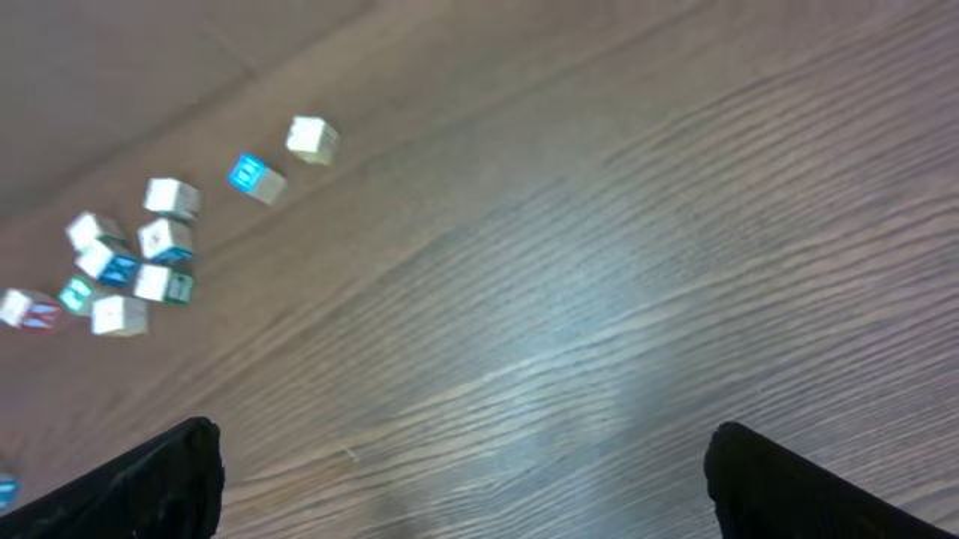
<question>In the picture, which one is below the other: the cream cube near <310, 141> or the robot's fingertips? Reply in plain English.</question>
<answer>In the picture, the robot's fingertips are below the cream cube near <310, 141>.</answer>
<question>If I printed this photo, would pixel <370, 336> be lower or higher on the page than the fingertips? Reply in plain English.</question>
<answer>In the photo, pixel <370, 336> appears higher than the fingertips.</answer>
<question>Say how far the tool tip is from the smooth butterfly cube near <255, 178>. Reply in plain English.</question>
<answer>The distance separating the smooth butterfly cube near <255, 178> from the fingertips is 40.7 cm.</answer>
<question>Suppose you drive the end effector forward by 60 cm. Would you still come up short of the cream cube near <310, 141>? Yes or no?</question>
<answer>No.</answer>
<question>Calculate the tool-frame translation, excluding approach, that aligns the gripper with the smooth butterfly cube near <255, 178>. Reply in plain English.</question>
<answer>The in-plane displacement from the gripper axis to the smooth butterfly cube near <255, 178> amounts to 19.9 cm left and 3.6 cm down.</answer>
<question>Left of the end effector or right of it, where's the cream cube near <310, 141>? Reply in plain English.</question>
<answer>To center on the cream cube near <310, 141>, the arm must translate left.</answer>
